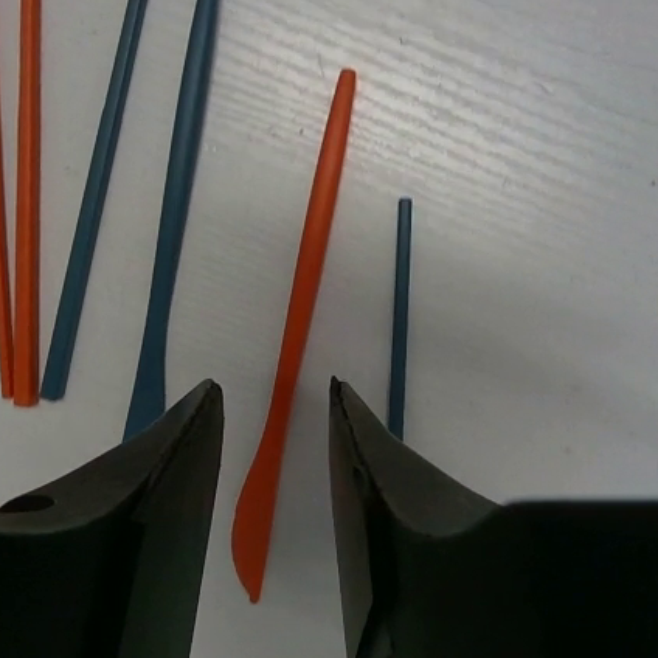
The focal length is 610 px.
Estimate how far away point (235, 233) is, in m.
0.201
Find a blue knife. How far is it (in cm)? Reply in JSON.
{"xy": [176, 180], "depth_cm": 19.8}
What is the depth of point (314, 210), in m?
0.195
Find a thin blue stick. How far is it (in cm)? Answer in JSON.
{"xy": [399, 304], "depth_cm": 19.9}
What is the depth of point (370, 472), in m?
0.089
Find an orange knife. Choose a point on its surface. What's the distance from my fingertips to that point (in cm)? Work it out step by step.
Where the fingertips would meet: at (274, 396), depth: about 14.9 cm
Orange knife: at (308, 242), depth: about 19.7 cm
Ahead = object depth - fingertip depth = 19.7 - 14.9 = 4.8 cm
Right of the fingertips: about 0.9 cm
Down from the fingertips: about -4.4 cm
Total distance = sqrt(ahead^2 + right^2 + down^2) = sqrt(4.8^2 + 0.9^2 + (-4.4)^2) = 6.6 cm
